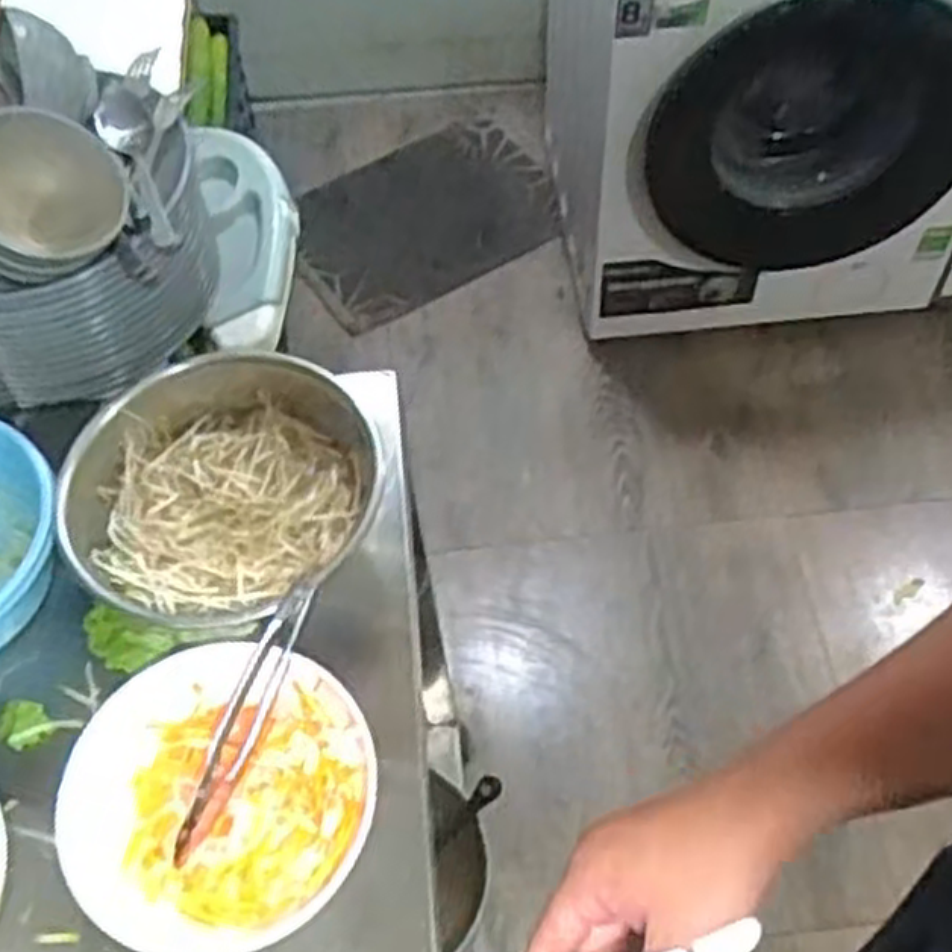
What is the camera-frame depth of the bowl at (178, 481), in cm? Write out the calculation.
Edge pixels: (59, 490), (378, 490)
True size parallel to the image plane ≈ 22.3 cm
Size in pixels = 378 − 59 = 319 px
Focal length ≈ 1090 px
Depth = focal length × true size ÷ size in pixels = 1090 × 22.3 ÷ 319 = 76.2 cm
